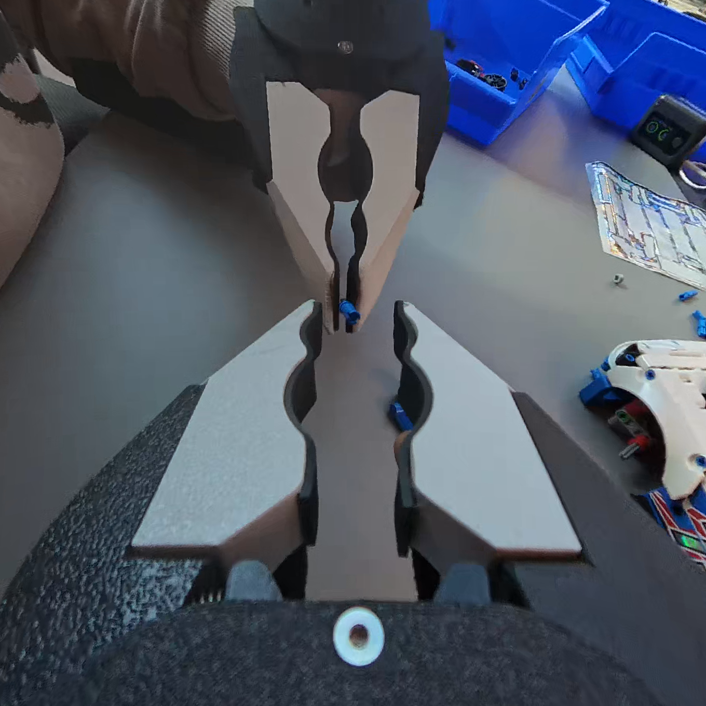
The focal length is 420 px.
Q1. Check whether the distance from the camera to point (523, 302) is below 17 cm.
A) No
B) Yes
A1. A

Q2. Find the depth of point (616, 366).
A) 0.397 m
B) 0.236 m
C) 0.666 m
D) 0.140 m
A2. B

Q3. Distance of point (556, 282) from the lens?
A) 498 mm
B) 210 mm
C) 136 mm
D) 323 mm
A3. D

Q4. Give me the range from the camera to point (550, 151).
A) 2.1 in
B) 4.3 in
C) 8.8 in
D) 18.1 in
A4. D

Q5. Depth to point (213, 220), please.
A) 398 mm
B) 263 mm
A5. B

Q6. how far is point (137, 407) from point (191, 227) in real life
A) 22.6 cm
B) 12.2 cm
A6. B

